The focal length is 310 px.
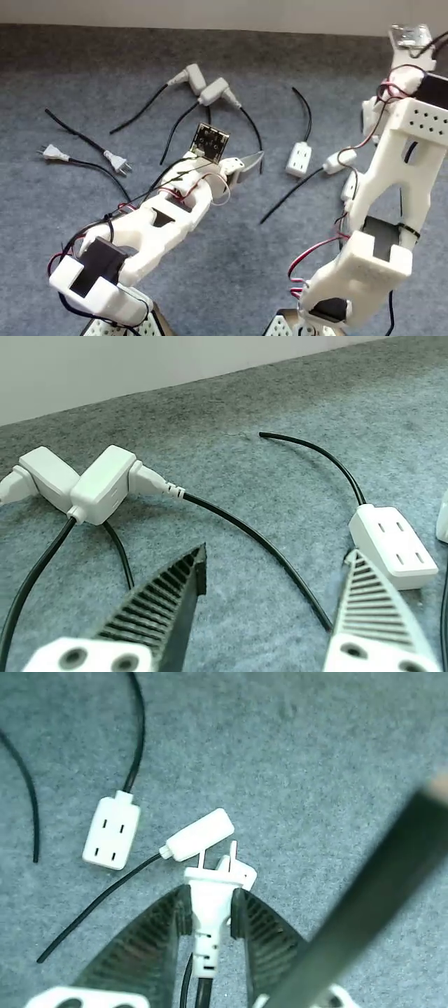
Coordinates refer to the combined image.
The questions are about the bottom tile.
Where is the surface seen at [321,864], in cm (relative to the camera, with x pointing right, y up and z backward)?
(7.8, -2.1, -27.2)

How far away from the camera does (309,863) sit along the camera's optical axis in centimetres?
27.1

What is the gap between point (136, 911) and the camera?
0.837ft

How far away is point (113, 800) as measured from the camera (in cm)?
22.8

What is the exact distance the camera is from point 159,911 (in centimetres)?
11.1

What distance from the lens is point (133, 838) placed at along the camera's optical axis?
0.819 feet

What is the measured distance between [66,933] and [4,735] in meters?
0.16

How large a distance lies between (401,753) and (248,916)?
0.24 meters

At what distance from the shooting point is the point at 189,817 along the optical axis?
0.26 metres

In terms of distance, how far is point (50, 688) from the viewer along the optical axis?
23.4 centimetres

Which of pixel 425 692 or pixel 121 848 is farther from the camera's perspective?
pixel 425 692

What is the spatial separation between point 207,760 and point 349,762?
120 millimetres

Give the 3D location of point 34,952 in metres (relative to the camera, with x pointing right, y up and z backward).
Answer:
(-0.154, -0.088, -0.247)

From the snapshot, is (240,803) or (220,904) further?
(240,803)

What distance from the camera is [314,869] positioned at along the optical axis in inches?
10.70

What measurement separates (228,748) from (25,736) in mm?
152

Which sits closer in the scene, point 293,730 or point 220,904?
point 220,904

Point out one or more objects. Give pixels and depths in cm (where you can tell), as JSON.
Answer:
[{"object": "white two-prong plug", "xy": [215, 876], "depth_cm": 13.4}, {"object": "blurred dark bar", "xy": [392, 882]}]
